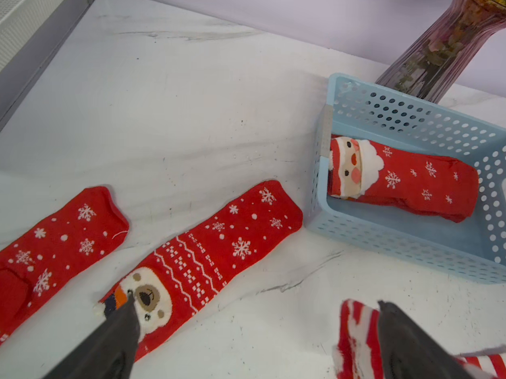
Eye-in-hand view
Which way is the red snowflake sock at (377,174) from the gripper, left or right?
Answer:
Right.
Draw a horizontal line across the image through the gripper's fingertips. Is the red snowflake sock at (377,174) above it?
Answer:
Yes.
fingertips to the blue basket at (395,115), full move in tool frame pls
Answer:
Right 209 mm / down 39 mm / forward 348 mm.
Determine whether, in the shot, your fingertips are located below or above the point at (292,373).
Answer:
Above.
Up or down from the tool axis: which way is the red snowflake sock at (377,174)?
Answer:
Down.
